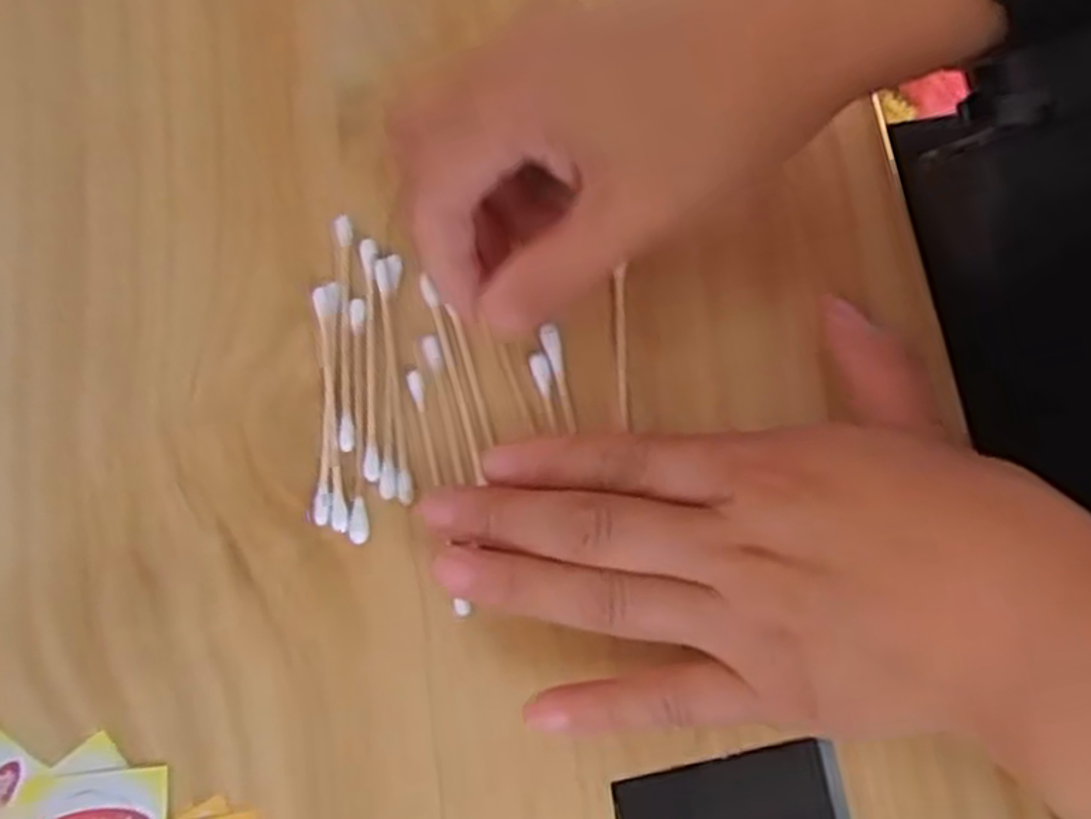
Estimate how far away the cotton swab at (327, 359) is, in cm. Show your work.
Edge pixels: (324, 285), (324, 525)
Physical span ≈ 6.9 cm
Apparent span = 525 - 285 = 240 px
Focal length ≈ 1010 px
Depth = focal length · physical span / apparent span = 1010 · 6.9 / 240 = 29.0 cm
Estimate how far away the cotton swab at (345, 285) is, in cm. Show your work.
Edge pixels: (344, 214), (344, 451)
Physical span ≈ 7.0 cm
Apparent span = 451 - 214 = 237 px
Depth = focal length · physical span / apparent span = 1010 · 7.0 / 237 = 29.8 cm
